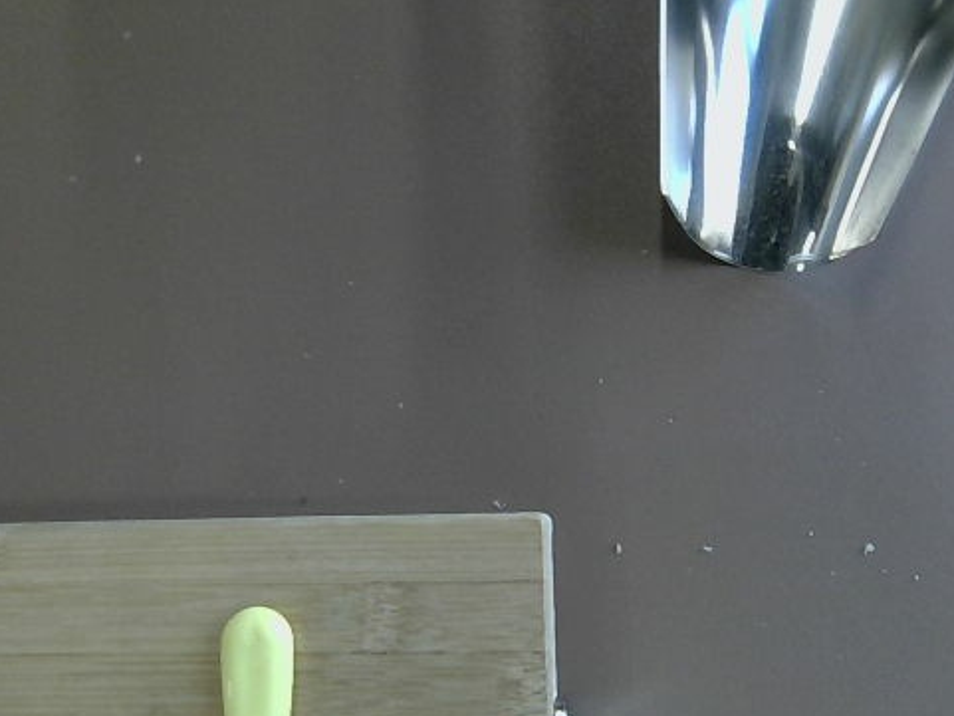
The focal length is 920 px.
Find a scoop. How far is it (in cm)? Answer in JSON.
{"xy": [824, 106], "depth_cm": 27.8}
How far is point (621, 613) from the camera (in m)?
0.31
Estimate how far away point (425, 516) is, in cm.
29.6
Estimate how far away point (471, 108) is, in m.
0.31
